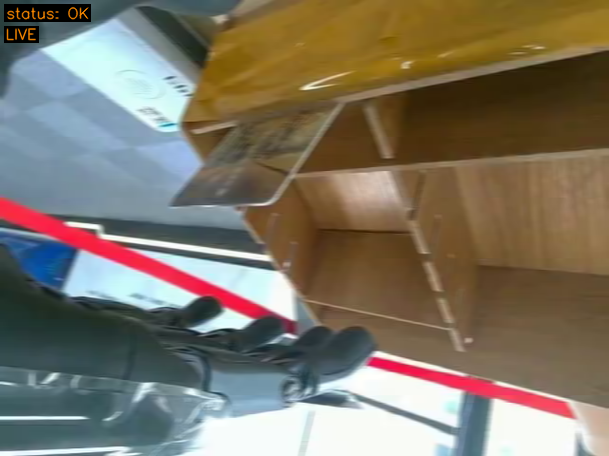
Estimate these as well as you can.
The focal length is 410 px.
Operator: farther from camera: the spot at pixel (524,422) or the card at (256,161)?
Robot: I'd go with the spot at pixel (524,422).
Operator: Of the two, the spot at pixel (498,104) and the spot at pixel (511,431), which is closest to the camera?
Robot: The spot at pixel (498,104) is closer to the camera.
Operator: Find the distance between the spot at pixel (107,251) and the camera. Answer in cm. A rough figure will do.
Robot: It's 85 centimeters away.
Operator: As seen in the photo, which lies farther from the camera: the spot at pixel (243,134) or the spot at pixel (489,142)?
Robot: My answer is the spot at pixel (243,134).
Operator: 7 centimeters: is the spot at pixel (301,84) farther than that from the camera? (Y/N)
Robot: Y.
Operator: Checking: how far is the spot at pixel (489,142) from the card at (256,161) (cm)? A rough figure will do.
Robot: Estimated: 8 centimeters.
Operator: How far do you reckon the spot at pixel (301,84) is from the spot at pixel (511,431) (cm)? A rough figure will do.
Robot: ~350 centimeters
